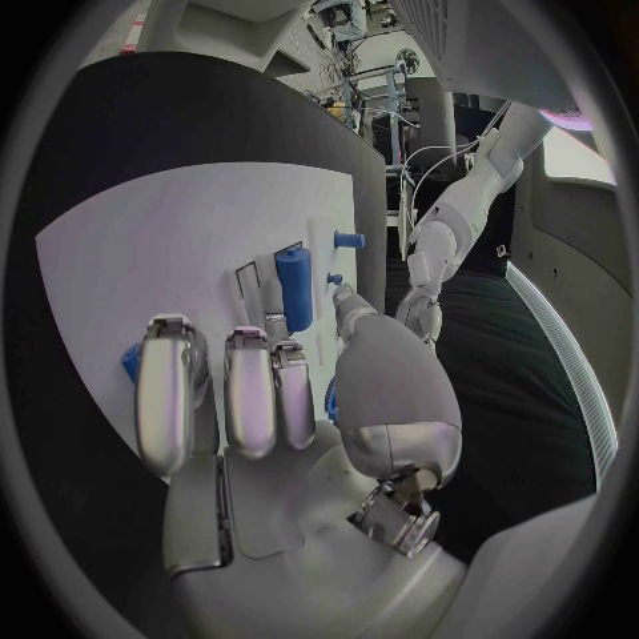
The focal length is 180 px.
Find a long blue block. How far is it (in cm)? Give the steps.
Pixel: (297, 282)
Endpoints: (282, 291), (311, 286)
Size in pixels = sqrt((311 - 282)^2 + (291 - 286)^2) = 29 px
Physical size ≈ 2.6 cm
Depth = focal length * physical size / size in pixels = 180 * 2.6 / 29 = 16.1 cm
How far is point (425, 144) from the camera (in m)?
0.917
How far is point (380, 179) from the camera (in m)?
0.478
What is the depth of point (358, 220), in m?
0.346
